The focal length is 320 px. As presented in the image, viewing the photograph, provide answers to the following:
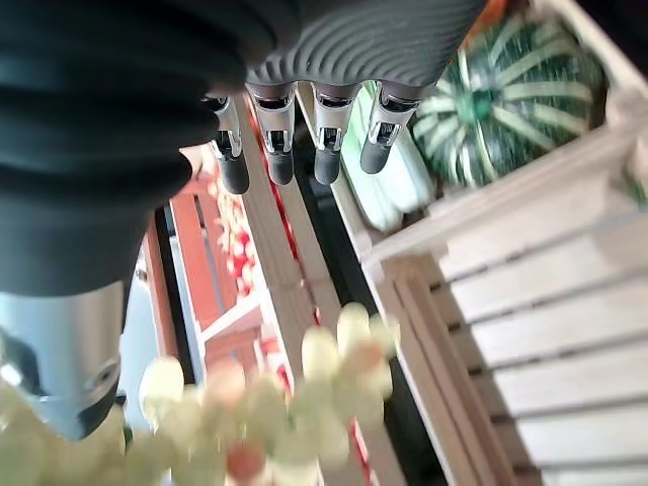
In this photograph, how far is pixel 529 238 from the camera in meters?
0.475

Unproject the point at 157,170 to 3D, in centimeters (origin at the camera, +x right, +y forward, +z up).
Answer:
(-2.7, 5.9, 1.7)

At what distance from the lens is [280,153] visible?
0.573 feet

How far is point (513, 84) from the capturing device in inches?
14.97

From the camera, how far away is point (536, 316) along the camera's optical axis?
1.529ft

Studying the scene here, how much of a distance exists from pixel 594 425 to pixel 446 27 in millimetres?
565

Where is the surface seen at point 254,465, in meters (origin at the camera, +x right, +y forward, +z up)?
(-0.024, 0.148, -0.092)

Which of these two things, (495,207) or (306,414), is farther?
(495,207)

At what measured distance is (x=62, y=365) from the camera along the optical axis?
66mm

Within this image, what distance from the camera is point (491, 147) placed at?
40.7cm

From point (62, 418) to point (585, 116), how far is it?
50.3cm

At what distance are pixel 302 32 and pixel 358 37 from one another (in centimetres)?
1.4

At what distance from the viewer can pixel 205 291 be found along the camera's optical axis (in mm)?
794

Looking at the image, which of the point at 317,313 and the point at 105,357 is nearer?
the point at 105,357

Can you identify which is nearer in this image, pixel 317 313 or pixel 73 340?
pixel 73 340

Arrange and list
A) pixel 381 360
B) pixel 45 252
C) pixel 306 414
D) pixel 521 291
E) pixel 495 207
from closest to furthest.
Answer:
pixel 45 252, pixel 306 414, pixel 381 360, pixel 495 207, pixel 521 291

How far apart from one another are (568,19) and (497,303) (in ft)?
1.202

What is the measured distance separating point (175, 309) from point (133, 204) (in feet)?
2.771

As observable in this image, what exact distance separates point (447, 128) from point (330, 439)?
0.434 meters

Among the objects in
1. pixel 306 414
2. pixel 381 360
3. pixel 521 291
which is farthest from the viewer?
pixel 521 291

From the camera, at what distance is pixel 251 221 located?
49.0 cm

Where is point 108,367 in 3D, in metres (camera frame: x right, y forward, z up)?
(-0.044, 0.073, -0.024)

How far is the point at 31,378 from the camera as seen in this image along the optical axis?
64mm
